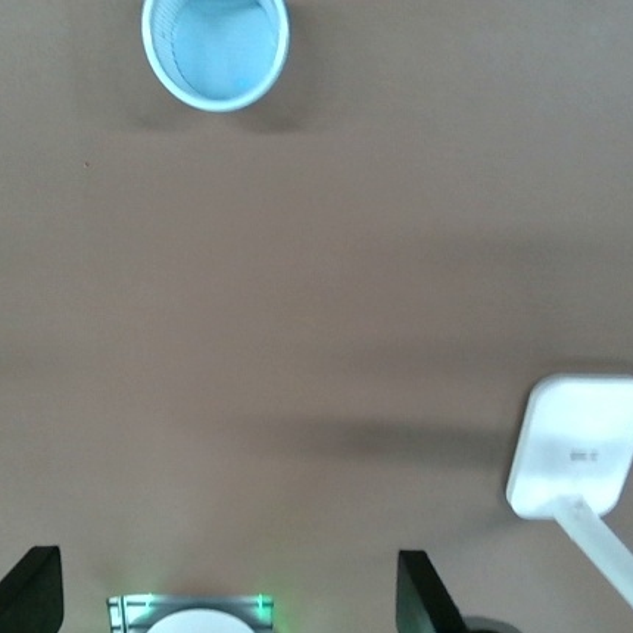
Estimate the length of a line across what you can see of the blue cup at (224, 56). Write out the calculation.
Actual size ≈ 8.6 cm
Edge pixels: (147, 56), (286, 56)
Size in pixels = 286 − 147 = 139 px
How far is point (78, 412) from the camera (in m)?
0.56
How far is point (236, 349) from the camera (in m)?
0.54
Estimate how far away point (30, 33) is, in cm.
42.9
